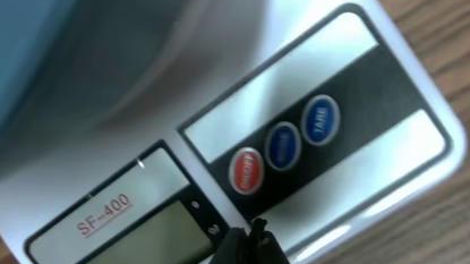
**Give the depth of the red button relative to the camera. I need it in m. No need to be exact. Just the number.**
0.12

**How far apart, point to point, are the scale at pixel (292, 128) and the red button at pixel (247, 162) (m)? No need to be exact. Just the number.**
0.02

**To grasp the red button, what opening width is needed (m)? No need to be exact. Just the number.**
0.01

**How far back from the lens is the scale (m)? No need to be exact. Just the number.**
0.11

